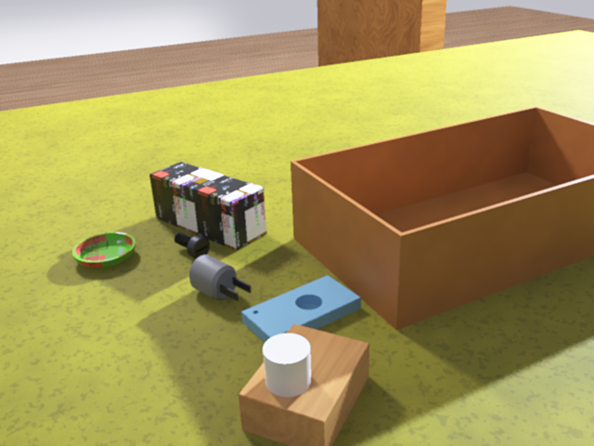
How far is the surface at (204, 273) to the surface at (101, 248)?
13.2 centimetres

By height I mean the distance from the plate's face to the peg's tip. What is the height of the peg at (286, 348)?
2.3 centimetres

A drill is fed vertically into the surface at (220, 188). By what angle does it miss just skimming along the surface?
90 degrees

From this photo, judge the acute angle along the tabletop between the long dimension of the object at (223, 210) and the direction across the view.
39 degrees

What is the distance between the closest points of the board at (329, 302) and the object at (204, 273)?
1.1 centimetres

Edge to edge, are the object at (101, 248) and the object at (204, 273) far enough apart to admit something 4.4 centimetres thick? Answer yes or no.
yes

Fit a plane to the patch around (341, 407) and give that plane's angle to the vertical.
0 degrees

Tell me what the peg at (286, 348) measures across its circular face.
2.5 centimetres

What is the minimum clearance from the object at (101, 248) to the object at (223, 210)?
4.7 centimetres

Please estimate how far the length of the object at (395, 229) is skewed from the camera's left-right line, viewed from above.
28 degrees

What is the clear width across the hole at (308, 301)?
1.9 centimetres

